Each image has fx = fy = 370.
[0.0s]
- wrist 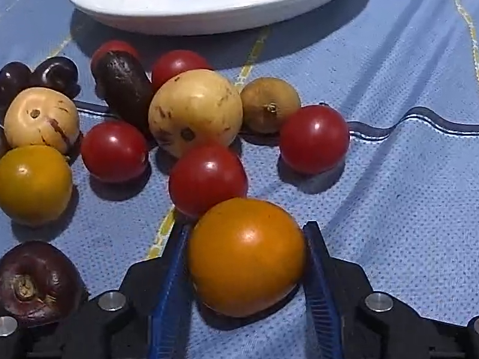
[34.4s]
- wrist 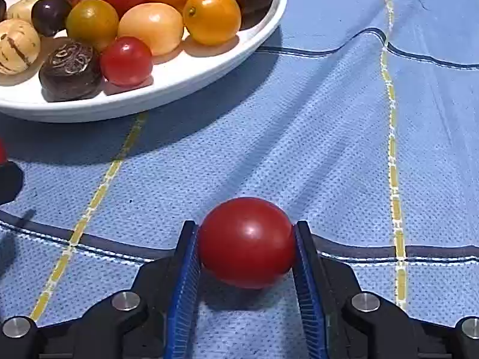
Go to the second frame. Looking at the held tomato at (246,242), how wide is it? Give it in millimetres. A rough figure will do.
30 millimeters
